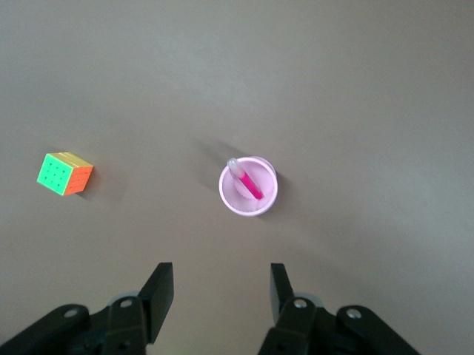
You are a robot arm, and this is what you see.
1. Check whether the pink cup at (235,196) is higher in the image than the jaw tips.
Yes
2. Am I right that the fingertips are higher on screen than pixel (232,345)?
Yes
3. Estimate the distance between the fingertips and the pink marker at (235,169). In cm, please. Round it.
Approximately 28 cm
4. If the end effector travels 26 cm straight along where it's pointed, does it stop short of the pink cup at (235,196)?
Yes
